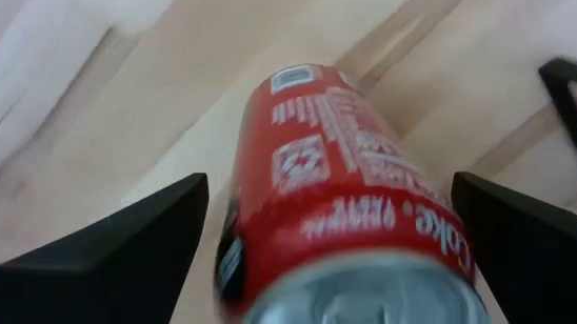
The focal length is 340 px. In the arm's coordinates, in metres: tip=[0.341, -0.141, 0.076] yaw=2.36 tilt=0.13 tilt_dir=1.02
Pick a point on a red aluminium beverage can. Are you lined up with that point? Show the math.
Red aluminium beverage can: at (337, 198)
Going straight down, the gripper lands at: (322, 99)
Error right in the picture: about -0.006 m (measured parallel to the ground, though from here the point appears right of the landing spot)
Error up in the picture: about 0.025 m (measured parallel to the ground, though from here the point appears below the landing spot)
Picture right, in the arm's axes = (cos(yaw), sin(yaw)) = (cos(2.36), sin(2.36)) = (-0.710, 0.704)
Picture up, in the arm's axes = (-sin(yaw), cos(yaw)) = (-0.704, -0.710)
Move = error right * picture right + error up * picture up = -0.006 * (-0.710, 0.704) + 0.025 * (-0.704, -0.710) = (-0.013, -0.022) m
Goal = tip + move = (0.341, -0.141) + (-0.013, -0.022) = (0.328, -0.163) m
Distance to move = sqrt((-0.013)^2 + (-0.022)^2) = 0.026 m
Lined up (within 0.02 m)? 0.026 >= 0.02, so no
